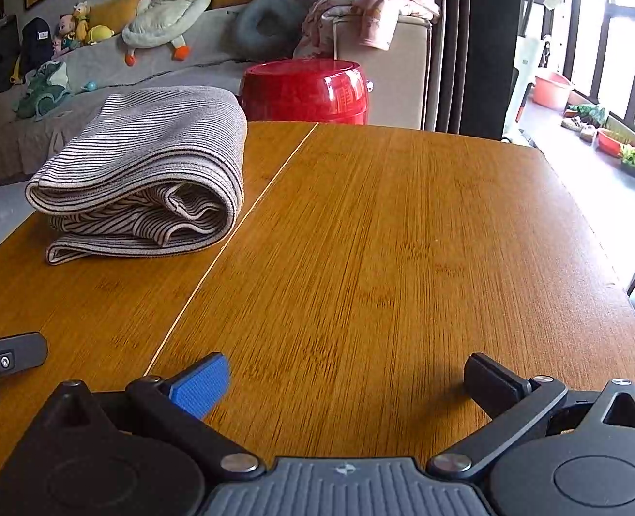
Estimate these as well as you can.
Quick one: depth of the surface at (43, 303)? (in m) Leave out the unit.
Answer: 0.194
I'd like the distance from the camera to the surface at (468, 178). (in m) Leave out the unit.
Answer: 0.290
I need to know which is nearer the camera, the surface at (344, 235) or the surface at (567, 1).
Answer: surface at (344, 235)
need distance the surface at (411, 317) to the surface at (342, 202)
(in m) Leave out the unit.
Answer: 0.117
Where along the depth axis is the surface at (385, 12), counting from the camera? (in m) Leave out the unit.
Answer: 0.678
